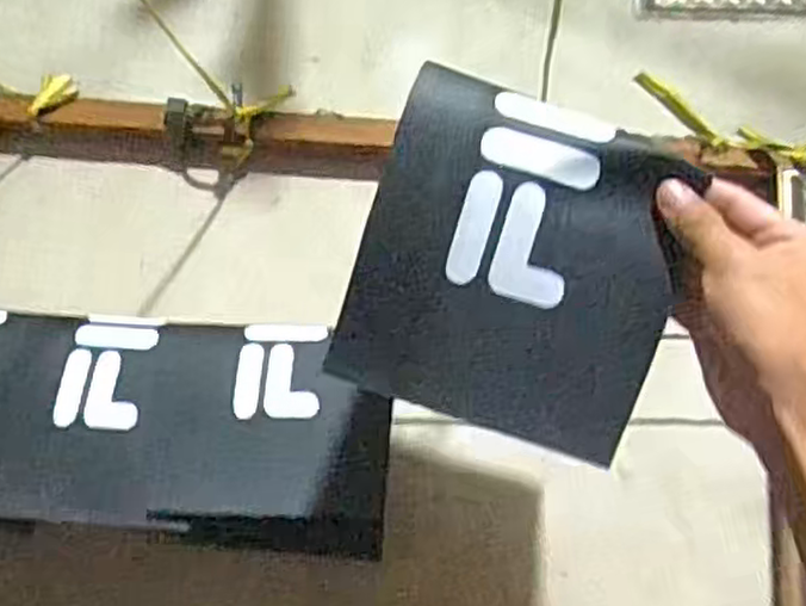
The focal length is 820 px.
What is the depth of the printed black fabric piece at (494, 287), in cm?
40.0
